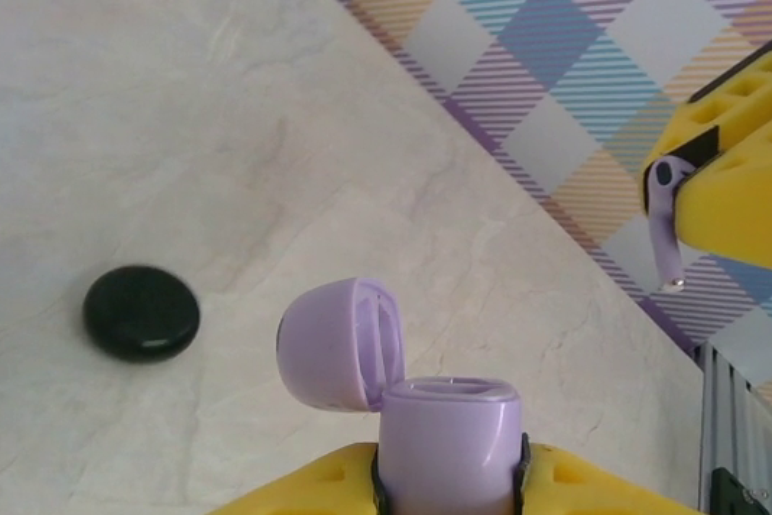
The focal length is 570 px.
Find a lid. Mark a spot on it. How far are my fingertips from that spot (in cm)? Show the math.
Where the fingertips would meet: pixel (452, 483), depth ≈ 9.3 cm
Lid: pixel (337, 339), depth ≈ 8.7 cm
Ahead = object depth - fingertip depth = 8.7 - 9.3 = -0.6 cm
Right of the fingertips ≈ -1.8 cm
Down from the fingertips ≈ -2.4 cm
Straight-line distance = sqrt(ahead^2 + right^2 + down^2) = sqrt((-0.6)^2 + (-1.8)^2 + (-2.4)^2) = 3.1 cm
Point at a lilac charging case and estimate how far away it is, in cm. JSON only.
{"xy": [450, 431], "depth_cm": 7.1}
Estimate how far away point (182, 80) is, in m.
0.395
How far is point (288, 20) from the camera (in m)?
0.540
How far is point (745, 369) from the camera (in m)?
0.698
